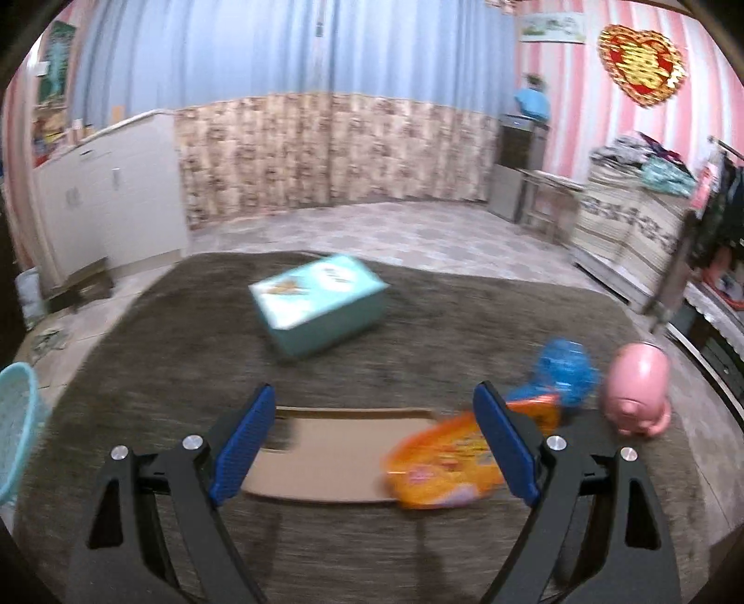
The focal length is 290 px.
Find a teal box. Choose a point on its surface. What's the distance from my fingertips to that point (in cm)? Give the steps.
Where the fingertips would meet: at (374, 384), depth ~ 12.9 cm
Teal box: at (321, 304), depth ~ 25.3 cm
Ahead = object depth - fingertip depth = 25.3 - 12.9 = 12.4 cm
Right of the fingertips ~ -4.6 cm
Down from the fingertips ~ -3.8 cm
Distance = sqrt(ahead**2 + right**2 + down**2) = sqrt(12.4**2 + (-4.6)**2 + (-3.8)**2) = 13.8 cm
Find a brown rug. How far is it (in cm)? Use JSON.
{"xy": [186, 361], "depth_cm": 23.6}
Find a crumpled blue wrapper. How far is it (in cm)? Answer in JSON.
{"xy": [566, 372], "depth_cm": 18.9}
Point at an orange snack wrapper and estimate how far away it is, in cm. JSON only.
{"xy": [441, 470], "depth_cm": 16.3}
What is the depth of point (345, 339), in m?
0.28
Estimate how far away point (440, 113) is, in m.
2.04
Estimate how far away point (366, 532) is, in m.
0.14
